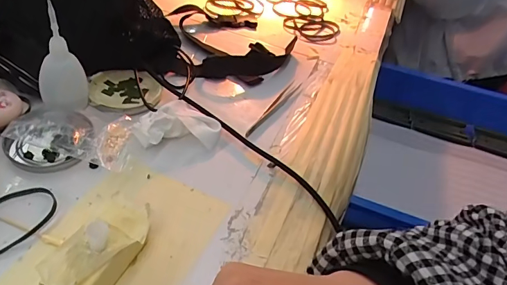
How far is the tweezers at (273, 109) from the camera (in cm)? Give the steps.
Edge pixels: (245, 136), (300, 82)
True size parallel to the image plane ≈ 8.7 cm
Size in pixels = √((300 − 245)² + (136 − 82)²) = 77 px
Focal length ≈ 400 px
Distance = focal length × true size / size in pixels = 400 × 8.7 / 77 = 45.2 cm
